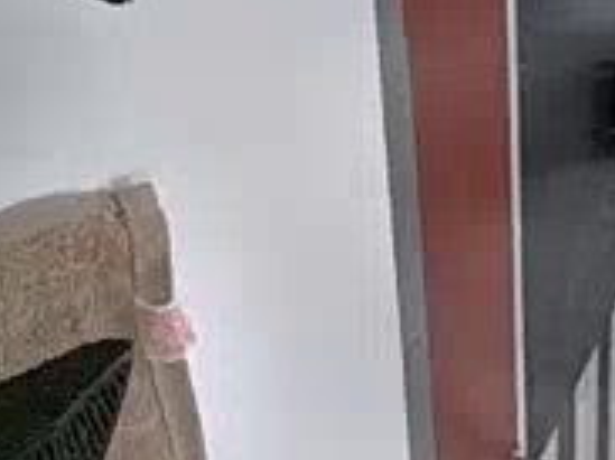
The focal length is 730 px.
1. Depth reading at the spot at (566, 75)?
3.5 m
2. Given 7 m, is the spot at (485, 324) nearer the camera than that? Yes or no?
yes
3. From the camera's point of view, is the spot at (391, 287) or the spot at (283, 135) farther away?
the spot at (391, 287)
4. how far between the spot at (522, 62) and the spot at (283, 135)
2.9 m
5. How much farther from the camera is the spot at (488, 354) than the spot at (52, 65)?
2.8 m
